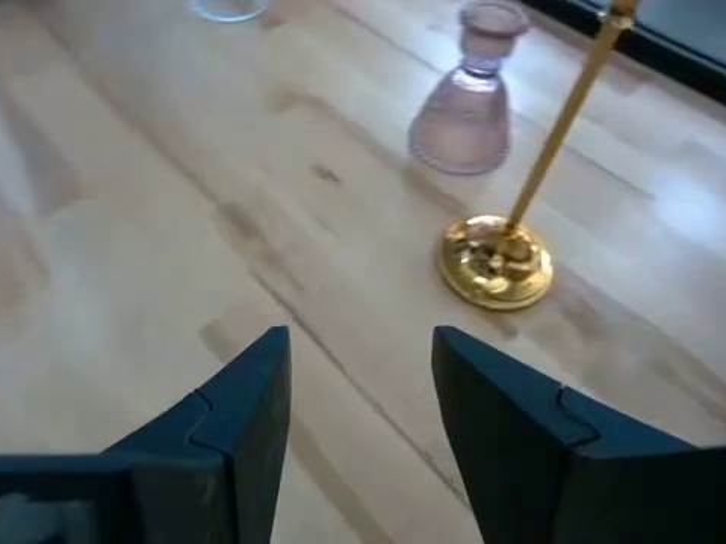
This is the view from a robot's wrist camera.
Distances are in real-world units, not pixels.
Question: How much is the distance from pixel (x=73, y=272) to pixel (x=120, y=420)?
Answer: distance from pixel (x=73, y=272) to pixel (x=120, y=420) is roughly 9.7 centimetres

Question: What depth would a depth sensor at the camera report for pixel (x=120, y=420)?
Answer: Pixel (x=120, y=420) has a depth from the camera of 22.8 centimetres.

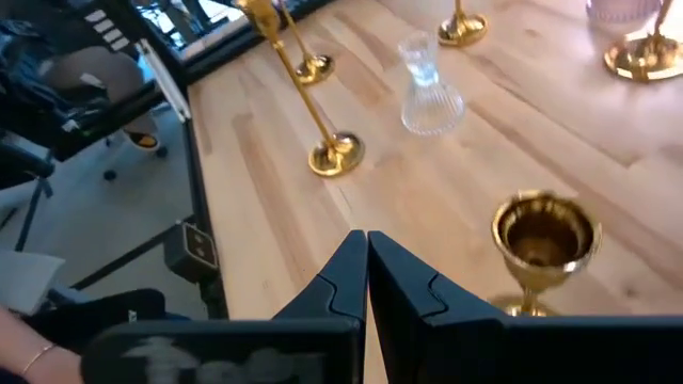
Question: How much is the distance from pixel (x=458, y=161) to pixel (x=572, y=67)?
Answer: distance from pixel (x=458, y=161) to pixel (x=572, y=67) is roughly 16.4 centimetres

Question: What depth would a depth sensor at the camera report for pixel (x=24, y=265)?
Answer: Pixel (x=24, y=265) has a depth from the camera of 59.9 centimetres.

